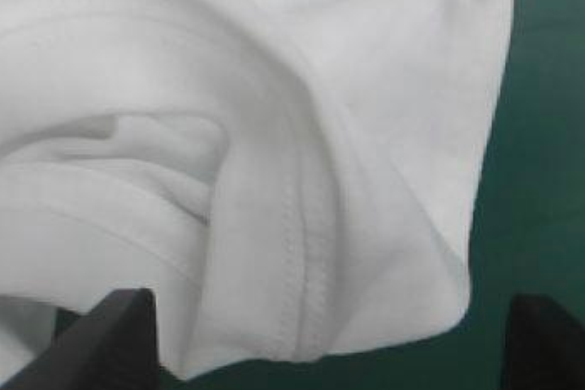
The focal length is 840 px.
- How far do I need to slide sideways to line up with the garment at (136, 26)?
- left: 0.037m
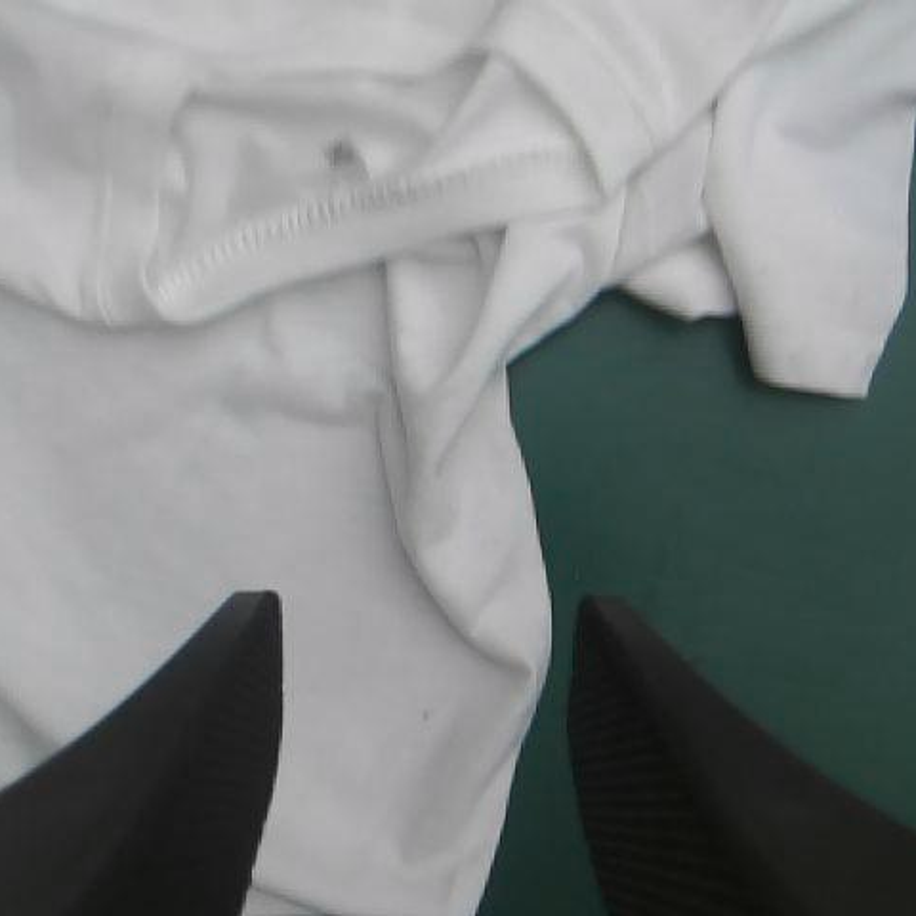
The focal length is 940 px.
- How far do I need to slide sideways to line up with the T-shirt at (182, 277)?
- left: 0.082m
